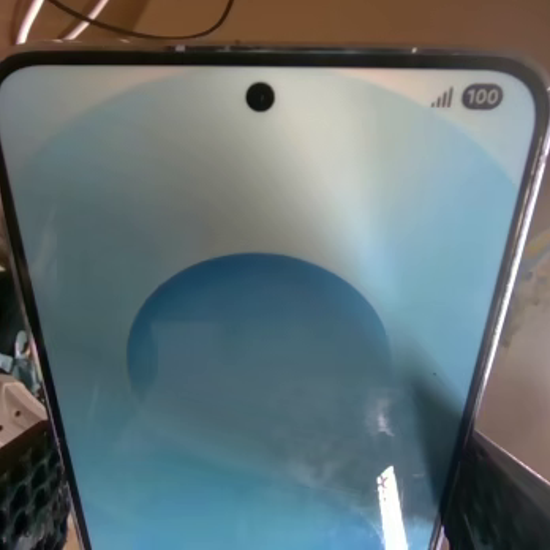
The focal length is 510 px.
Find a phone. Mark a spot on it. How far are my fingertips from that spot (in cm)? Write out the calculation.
Where the fingertips would meet: at (255, 448), depth ≈ 9.5 cm
Phone: at (267, 199), depth ≈ 6.8 cm
Ahead = object depth - fingertip depth = 6.8 - 9.5 = -2.7 cm
Right of the fingertips ≈ 0.2 cm
Down from the fingertips ≈ -4.3 cm
Straight-line distance = √(ahead² + right² + down²) = √((-2.7)² + 0.2² + (-4.3)²) = 5.1 cm
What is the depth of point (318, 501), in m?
0.092
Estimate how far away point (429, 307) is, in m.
0.074
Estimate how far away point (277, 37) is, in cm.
80.6
